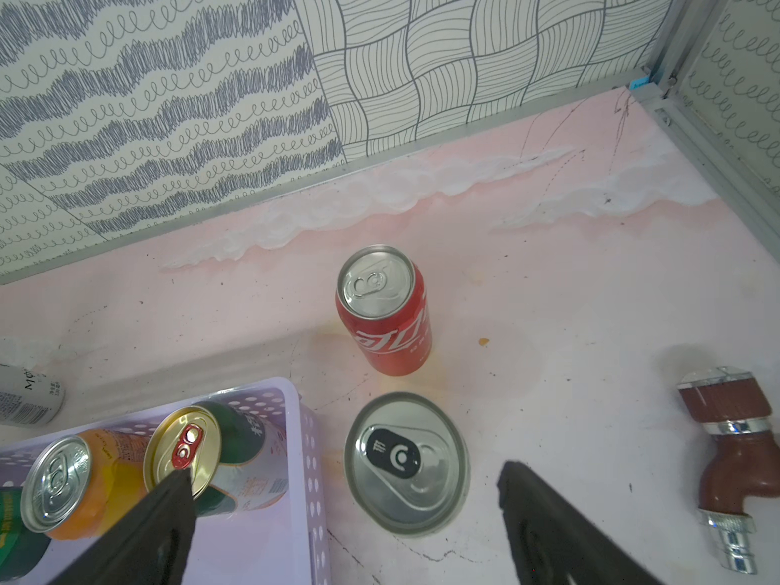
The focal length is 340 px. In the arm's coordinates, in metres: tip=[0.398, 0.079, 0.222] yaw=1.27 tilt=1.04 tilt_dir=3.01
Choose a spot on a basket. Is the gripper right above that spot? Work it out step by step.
Basket: pixel (260, 549)
Spot straight below the gripper: (383, 495)
Gap right in the image ≈ -0.129 m
Gap up in the image ≈ -0.031 m
Image right, in the arm's axes = (cos(yaw), sin(yaw)) = (cos(1.27), sin(1.27)) = (0.296, 0.955)
Image up, in the arm's axes = (-sin(yaw), cos(yaw)) = (-0.955, 0.296)
Move = gap right × image right + gap up × image up = -0.129 × (0.296, 0.955) + (-0.031) × (-0.955, 0.296) = (-0.009, -0.132) m
Target = tip + move = (0.398, 0.079) + (-0.009, -0.132) = (0.389, -0.053) m
Distance to move = √((-0.009)² + (-0.132)²) = 0.132 m
Lined up (within 0.02 m)? 0.132 ≥ 0.02, so no
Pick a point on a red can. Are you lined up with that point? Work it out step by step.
Red can: pixel (380, 292)
Spot straight below the gripper: (383, 495)
Gap right in the image ≈ 0.000 m
Gap up in the image ≈ 0.112 m
Image right, in the arm's axes = (cos(yaw), sin(yaw)) = (cos(1.27), sin(1.27)) = (0.296, 0.955)
Image up, in the arm's axes = (-sin(yaw), cos(yaw)) = (-0.955, 0.296)
Move = gap right × image right + gap up × image up = 0.000 × (0.296, 0.955) + 0.112 × (-0.955, 0.296) = (-0.107, 0.033) m
Target = tip + move = (0.398, 0.079) + (-0.107, 0.033) = (0.291, 0.112) m
Distance to move = √((-0.107)² + 0.033²) = 0.112 m
Lined up (within 0.02 m)? 0.112 ≥ 0.02, so no
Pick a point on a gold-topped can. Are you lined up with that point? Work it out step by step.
Gold-topped can: pixel (210, 439)
Spot straight below the gripper: (383, 495)
Gap right in the image ≈ -0.111 m
Gap up in the image ≈ 0.030 m
Image right, in the arm's axes = (cos(yaw), sin(yaw)) = (cos(1.27), sin(1.27)) = (0.296, 0.955)
Image up, in the arm's axes = (-sin(yaw), cos(yaw)) = (-0.955, 0.296)
Move = gap right × image right + gap up × image up = -0.111 × (0.296, 0.955) + 0.030 × (-0.955, 0.296) = (-0.062, -0.097) m
Target = tip + move = (0.398, 0.079) + (-0.062, -0.097) = (0.336, -0.018) m
Distance to move = √((-0.062)² + (-0.097)²) = 0.115 m
Lined up (within 0.02 m)? 0.115 ≥ 0.02, so no
